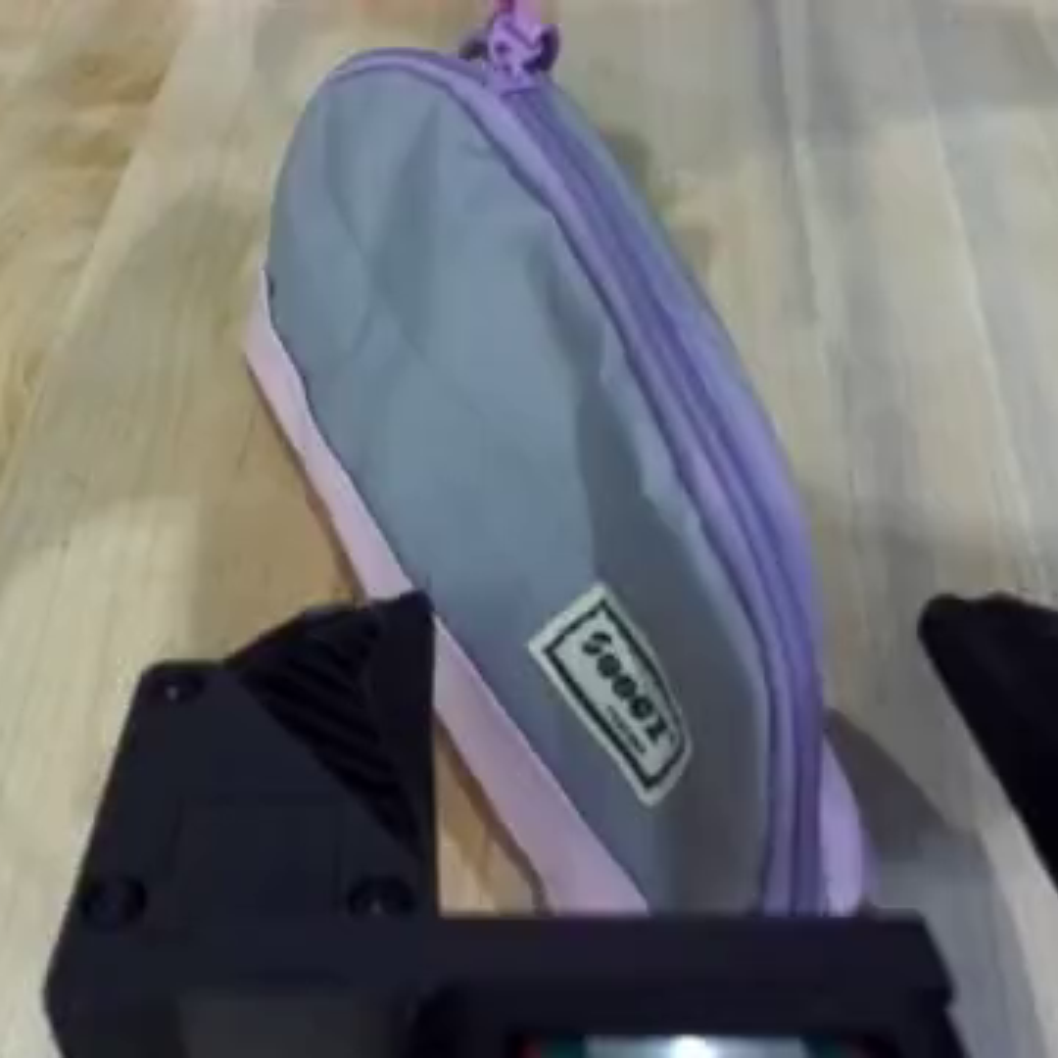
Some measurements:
- What does the small pale label measure lengthwise in mm? No need to be exact. Answer in a sentence.
- It's about 37 millimeters long.
- Can I get the width of the small pale label in mm? No need to be exact. Tell me briefly.
- Close to 17 millimeters.
- how far away is the small pale label from the camera in this shot
I need it in mm. No need to be exact. Tell me briefly.
- Maybe 205 millimeters.
- Depth estimate for the bag, please. I need it in mm. No need to be exact. Tell me briefly.
- Looks like 221 millimeters.
